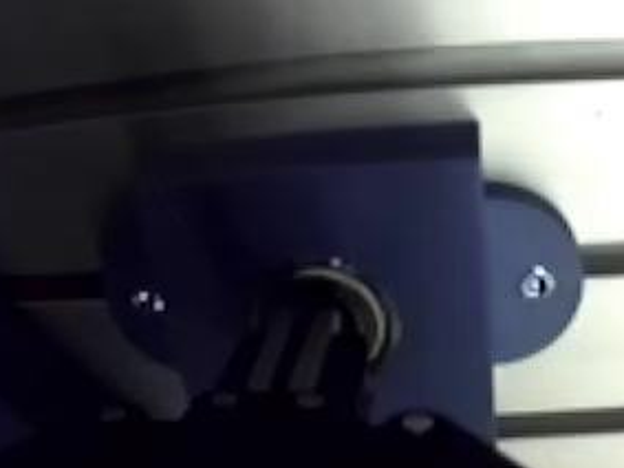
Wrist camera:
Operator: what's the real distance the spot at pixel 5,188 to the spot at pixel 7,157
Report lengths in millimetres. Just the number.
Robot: 9
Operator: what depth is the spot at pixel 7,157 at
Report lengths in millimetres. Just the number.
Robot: 213
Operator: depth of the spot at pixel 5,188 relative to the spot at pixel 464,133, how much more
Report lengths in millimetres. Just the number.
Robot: 38
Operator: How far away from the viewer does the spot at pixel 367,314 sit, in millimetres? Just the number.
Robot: 180
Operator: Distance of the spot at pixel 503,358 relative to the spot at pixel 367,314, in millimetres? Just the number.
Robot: 39
